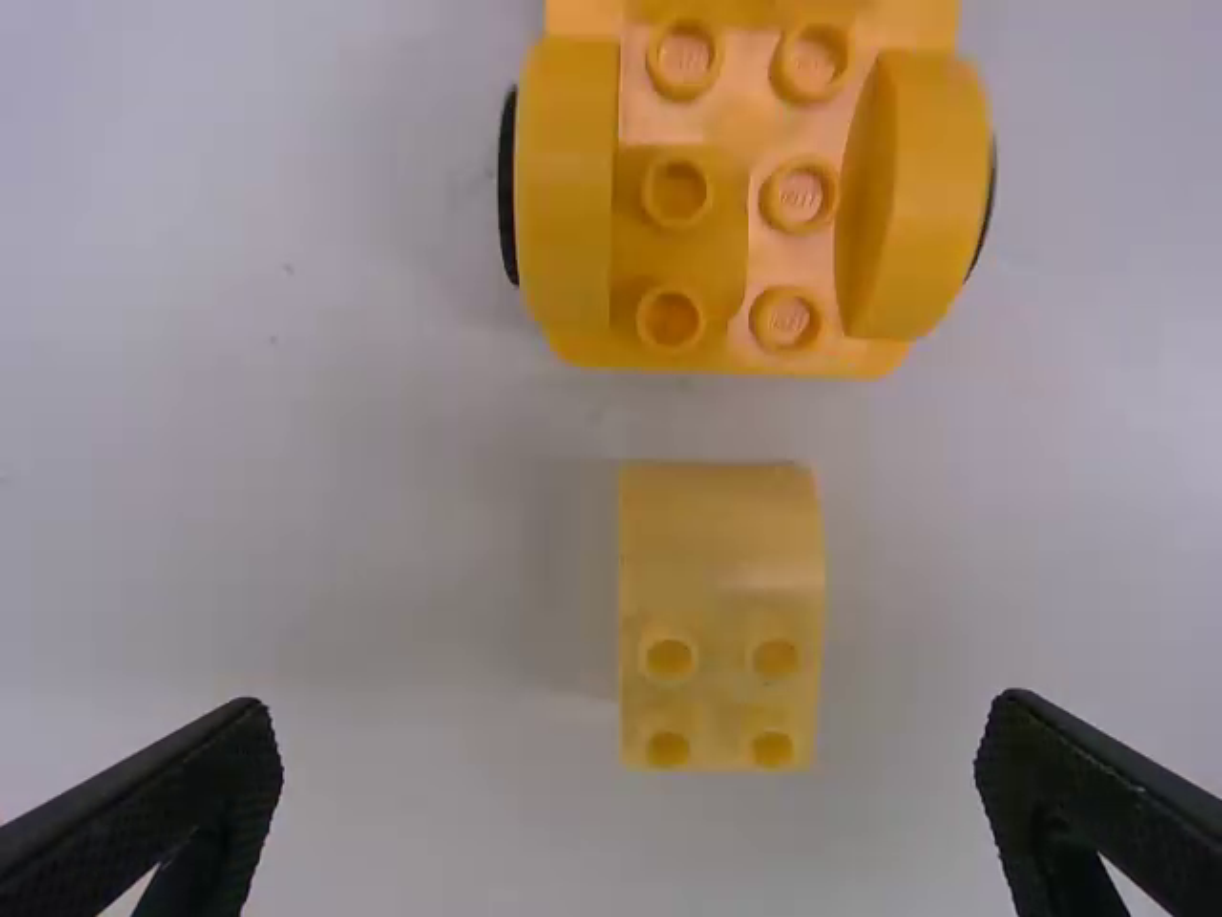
how wide is the curved yellow block, more than 0.6 inches?
Options: Yes | No
-> Yes
what depth is the curved yellow block at
Options: 8 inches | 4 inches | 2 inches | 16 inches
-> 4 inches
How long is the curved yellow block?
Options: 2 inches | 4 inches | 8 inches | 16 inches
-> 2 inches
